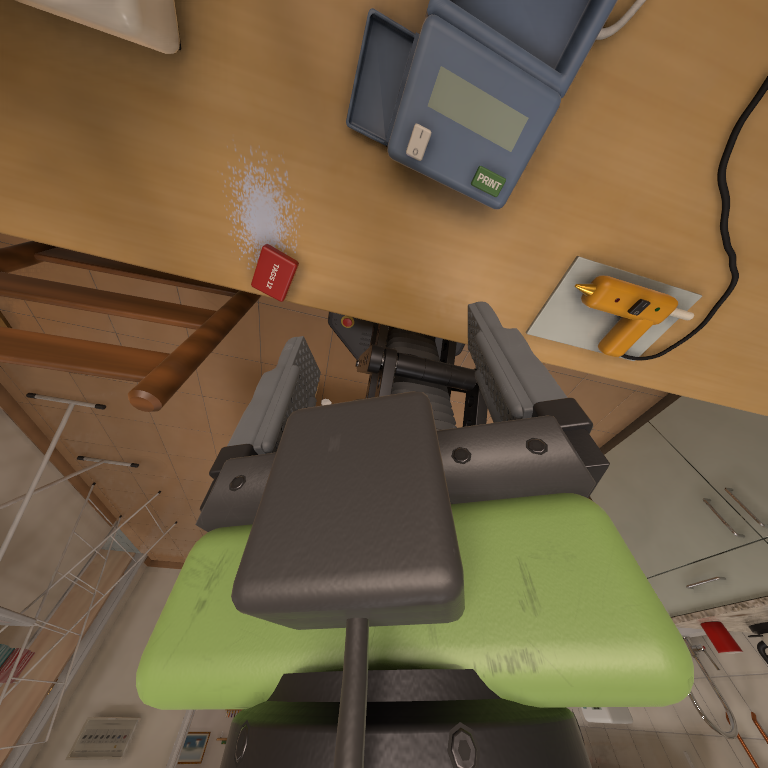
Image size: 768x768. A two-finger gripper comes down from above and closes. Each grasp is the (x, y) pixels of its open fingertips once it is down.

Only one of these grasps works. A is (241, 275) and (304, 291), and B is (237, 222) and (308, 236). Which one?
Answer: A

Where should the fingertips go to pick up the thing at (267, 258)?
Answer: [[251, 258], [300, 286]]

